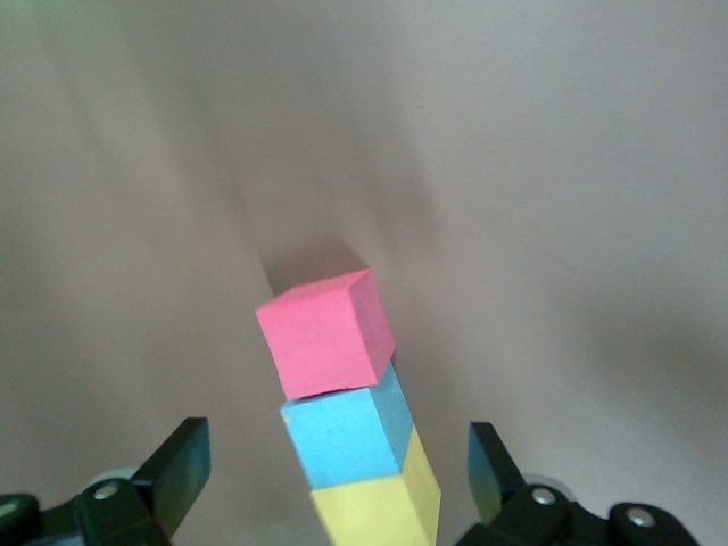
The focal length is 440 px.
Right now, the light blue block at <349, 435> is 4 in from the gripper tips.
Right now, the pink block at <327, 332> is 4 in from the gripper tips.
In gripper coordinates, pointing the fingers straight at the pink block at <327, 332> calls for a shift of 1 in to the left and 1 in up.
